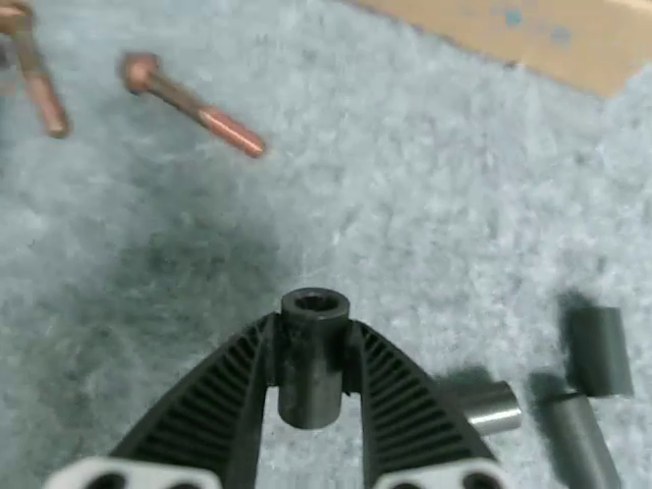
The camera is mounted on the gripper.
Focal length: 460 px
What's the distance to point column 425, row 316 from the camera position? 19.1 cm
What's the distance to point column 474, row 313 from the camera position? 19.2 cm
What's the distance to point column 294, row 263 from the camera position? 19.6 cm
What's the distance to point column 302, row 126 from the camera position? 21.4 cm
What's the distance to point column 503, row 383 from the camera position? 17.4 cm
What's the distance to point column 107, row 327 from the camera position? 18.6 cm
